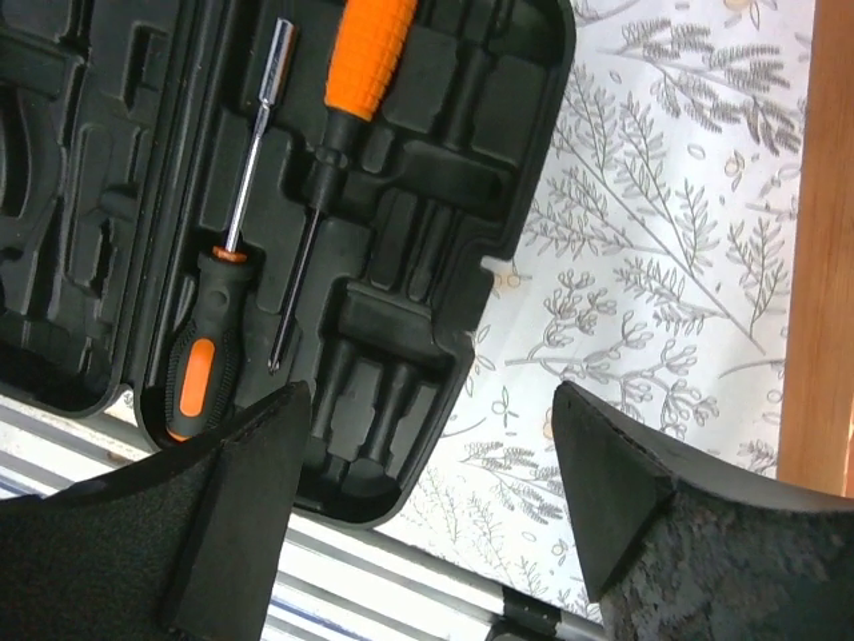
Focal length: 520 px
To put the case @ (128, 103) at the image centre by sliding the object itself, should it move right or left?
Answer:
Right
Suppose the planner flips the frame vertically. Which side, left or right, holds the case @ (128, 103)?
Answer:
Left
